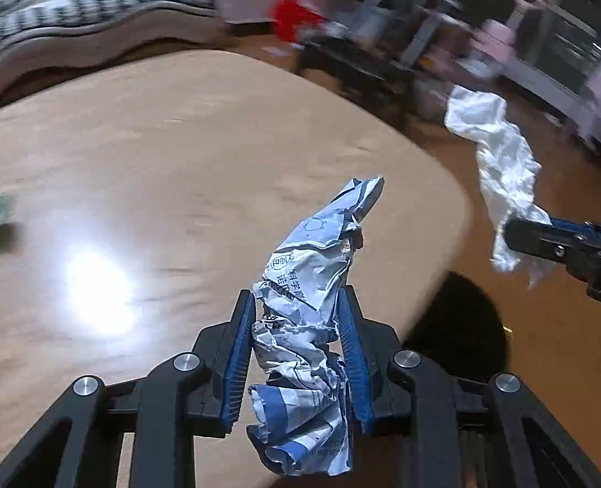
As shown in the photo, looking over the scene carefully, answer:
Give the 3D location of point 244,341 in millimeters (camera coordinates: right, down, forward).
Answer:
(-17, 30, 99)

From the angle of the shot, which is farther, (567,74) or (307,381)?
(567,74)

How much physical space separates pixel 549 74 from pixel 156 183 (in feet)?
11.27

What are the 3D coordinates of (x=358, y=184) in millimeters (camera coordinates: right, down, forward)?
(26, -27, 149)

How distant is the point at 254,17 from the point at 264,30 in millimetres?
142

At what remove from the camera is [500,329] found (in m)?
0.47

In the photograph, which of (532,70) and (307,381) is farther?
(532,70)

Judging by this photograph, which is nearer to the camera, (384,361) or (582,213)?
(384,361)

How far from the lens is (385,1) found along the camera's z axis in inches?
47.98

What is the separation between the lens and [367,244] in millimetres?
268

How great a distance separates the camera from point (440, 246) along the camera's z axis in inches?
11.15

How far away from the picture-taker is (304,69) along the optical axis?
4.069 feet

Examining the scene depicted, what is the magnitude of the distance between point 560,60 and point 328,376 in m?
3.49

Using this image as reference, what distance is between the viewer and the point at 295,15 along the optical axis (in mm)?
1882

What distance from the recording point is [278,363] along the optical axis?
0.10 meters

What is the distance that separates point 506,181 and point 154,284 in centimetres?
23.2

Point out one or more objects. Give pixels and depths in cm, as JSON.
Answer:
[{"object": "crumpled blue-and-white printed wrapper", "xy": [311, 314], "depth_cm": 11.9}]

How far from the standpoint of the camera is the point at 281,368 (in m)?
0.10
